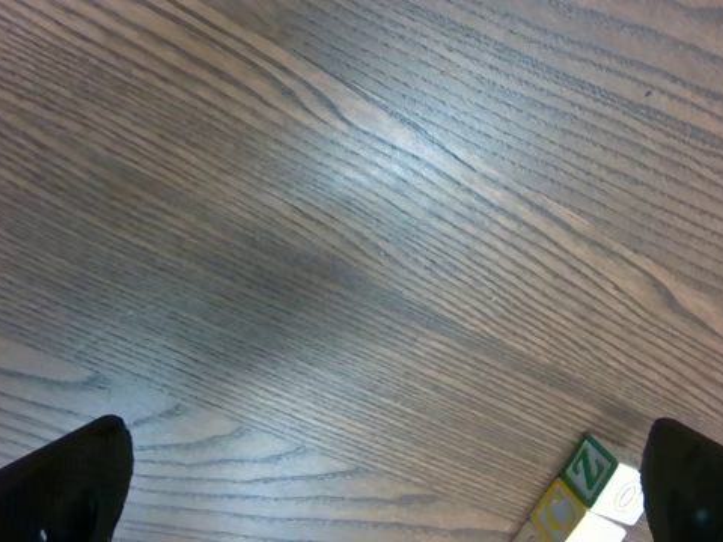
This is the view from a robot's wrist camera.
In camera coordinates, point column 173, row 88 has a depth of 197 millimetres.
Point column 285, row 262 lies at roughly 220 millimetres from the camera.
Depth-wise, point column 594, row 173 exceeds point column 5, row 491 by 165 millimetres.
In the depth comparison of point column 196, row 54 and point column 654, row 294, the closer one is point column 196, row 54.
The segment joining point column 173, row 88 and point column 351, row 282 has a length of 109 millimetres.
